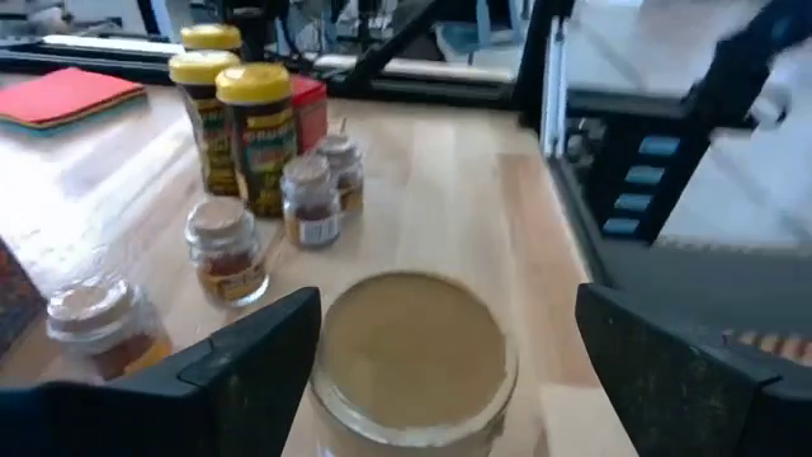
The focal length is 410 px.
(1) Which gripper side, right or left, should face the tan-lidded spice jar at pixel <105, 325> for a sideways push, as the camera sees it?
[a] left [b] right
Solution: [a] left
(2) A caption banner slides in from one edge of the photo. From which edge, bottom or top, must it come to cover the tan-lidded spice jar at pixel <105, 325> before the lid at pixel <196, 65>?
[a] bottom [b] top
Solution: [a] bottom
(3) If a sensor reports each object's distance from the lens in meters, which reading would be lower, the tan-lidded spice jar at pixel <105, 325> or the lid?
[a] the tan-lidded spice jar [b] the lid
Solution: [a] the tan-lidded spice jar
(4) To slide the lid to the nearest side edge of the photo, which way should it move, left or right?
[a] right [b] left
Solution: [b] left
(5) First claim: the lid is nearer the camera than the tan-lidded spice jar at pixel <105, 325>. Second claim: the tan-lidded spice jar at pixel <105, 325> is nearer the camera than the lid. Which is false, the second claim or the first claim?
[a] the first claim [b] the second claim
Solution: [a] the first claim
